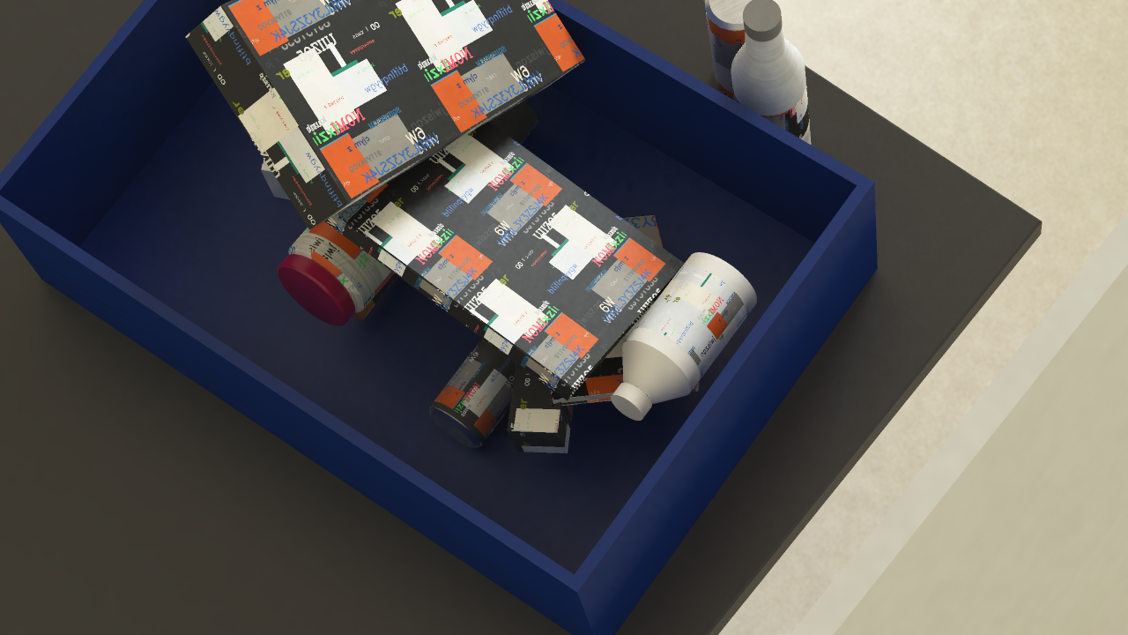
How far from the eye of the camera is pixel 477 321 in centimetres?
211.6

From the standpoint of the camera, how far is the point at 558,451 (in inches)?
87.41

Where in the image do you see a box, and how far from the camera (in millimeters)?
[373,82], 2125 millimeters

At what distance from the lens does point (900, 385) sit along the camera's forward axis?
2.280 meters

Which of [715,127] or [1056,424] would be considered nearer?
[1056,424]

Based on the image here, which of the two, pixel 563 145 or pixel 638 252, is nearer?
pixel 638 252

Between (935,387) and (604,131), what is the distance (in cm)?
80.7

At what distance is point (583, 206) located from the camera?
220.9 centimetres

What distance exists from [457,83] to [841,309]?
37.7cm

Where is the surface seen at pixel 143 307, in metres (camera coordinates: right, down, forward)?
(-0.335, -0.008, 2.211)

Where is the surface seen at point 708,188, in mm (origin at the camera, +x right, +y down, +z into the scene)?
(123, -110, 2366)

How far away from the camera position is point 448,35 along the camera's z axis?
7.162 ft

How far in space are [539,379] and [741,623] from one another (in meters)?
0.946

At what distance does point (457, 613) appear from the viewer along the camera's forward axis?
225.0cm

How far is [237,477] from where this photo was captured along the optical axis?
231.8 cm

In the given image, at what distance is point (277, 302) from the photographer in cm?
237.2

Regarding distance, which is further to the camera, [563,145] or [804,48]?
[804,48]

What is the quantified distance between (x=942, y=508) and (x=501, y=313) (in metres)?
0.552
